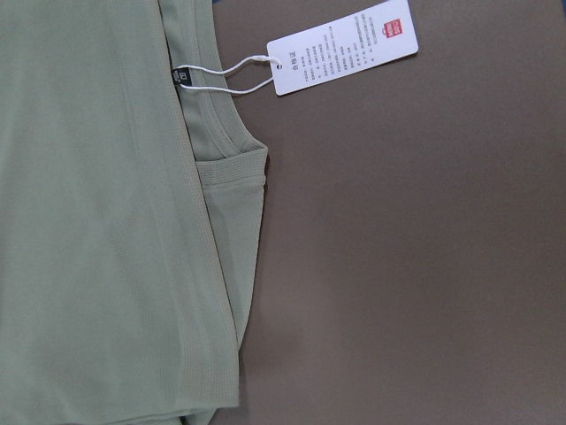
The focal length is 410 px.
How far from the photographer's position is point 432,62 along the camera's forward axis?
26.6 cm

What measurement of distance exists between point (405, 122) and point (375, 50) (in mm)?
53

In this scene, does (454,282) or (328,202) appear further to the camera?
(328,202)

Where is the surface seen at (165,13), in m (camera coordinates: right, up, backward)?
(-0.093, 0.155, -0.320)

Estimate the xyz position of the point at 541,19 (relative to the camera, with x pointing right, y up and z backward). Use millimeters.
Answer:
(157, 117, -248)

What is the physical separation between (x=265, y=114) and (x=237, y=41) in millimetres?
61

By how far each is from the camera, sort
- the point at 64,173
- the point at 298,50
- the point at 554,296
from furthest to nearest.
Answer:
the point at 64,173 → the point at 298,50 → the point at 554,296

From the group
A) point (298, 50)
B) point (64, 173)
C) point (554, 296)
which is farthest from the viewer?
point (64, 173)

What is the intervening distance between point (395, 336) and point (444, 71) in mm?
175

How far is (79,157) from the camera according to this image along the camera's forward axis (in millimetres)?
341

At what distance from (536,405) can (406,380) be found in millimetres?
75

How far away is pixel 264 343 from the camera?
0.963 feet

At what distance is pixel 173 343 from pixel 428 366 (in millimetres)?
183

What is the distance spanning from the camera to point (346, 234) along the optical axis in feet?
0.915

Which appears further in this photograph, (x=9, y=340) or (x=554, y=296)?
(x=9, y=340)

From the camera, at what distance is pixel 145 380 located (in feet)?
1.042

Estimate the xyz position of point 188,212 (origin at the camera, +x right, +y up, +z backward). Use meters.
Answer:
(-0.071, -0.001, -0.305)

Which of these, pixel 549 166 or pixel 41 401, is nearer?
pixel 549 166

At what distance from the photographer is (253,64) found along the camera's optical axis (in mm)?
302

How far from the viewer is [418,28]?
269 millimetres

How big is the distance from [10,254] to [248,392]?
0.244 meters

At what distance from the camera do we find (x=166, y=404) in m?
0.311

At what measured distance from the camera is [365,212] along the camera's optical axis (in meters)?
0.276
